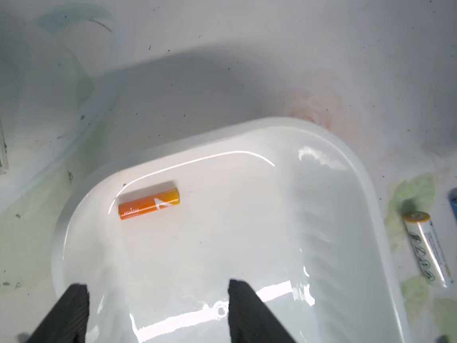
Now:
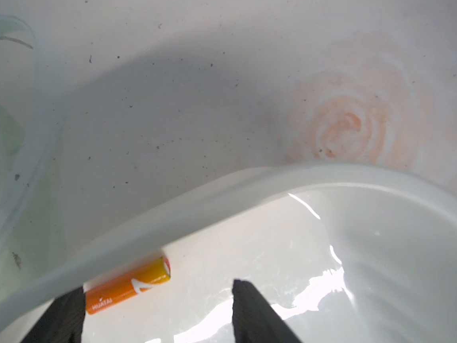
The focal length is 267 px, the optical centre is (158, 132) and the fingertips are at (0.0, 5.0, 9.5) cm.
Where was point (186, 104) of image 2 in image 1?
[209, 90]
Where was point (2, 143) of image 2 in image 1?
[77, 92]
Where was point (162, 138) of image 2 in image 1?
[189, 110]
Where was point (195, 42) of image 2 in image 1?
[220, 52]
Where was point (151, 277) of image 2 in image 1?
[168, 198]
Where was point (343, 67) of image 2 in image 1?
[309, 87]
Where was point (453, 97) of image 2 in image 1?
[371, 119]
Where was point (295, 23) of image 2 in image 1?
[284, 54]
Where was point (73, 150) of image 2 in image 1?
[126, 106]
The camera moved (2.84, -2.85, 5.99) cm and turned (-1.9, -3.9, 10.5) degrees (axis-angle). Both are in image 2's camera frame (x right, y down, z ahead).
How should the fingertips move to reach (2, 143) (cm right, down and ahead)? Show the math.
Match in image 1: (77, 92)
Lens distortion: small
Corrected for the turn = (77, 92) rotated by (1.9, 3.9, -10.5) degrees = (89, 97)
Shift in x = 89 - 2 = 87 px
Pixels from centre = 89 - 158 = -69 px
Depth = (focal length × move right - pixels from centre × move ahead) / shift = (267 × 2.84 - (-69) × 5.99) / 87 = (758.28 - (-413.31)) / 87 = 1171.59 / 87 = 13.5 cm
Right of the camera = (x - centre x) × depth / focal length = (2 - 158) × 13.5 / 267 = -7.9 cm
Down from the camera = (y - centre y) × depth / focal length = (143 - 132) × 13.5 / 267 = 0.6 cm
Offset = (right, down, depth) - fingertips = (-7.9, 0.6, 13.5) - (0.0, 5.0, 9.5) = (-7.9, -4.4, 4.0) cm
If I closed now, would that point be between the fingertips? no
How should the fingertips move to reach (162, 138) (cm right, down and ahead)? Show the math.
Match in image 1: (189, 110)
Lens distortion: small
Corrected for the turn = (189, 110) rotated by (1.9, 3.9, -10.5) degrees = (202, 94)
Shift in y = 94 - 138 = -44 px
Pixels from centre = 94 - 132 = -38 px
Depth = (focal length × move down - pixels from centre × move ahead) / shift = (267 × (-2.85) - (-38) × 5.99) / (-44) = (-760.95 - (-227.62)) / (-44) = -533.33 / (-44) = 12.1 cm
Right of the camera = (x - centre x) × depth / focal length = (162 - 158) × 12.1 / 267 = 0.2 cm
Down from the camera = (y - centre y) × depth / focal length = (138 - 132) × 12.1 / 267 = 0.3 cm
Offset = (right, down, depth) - fingertips = (0.2, 0.3, 12.1) - (0.0, 5.0, 9.5) = (0.2, -4.7, 2.6) cm
If I closed now, would that point be between the fingertips? no
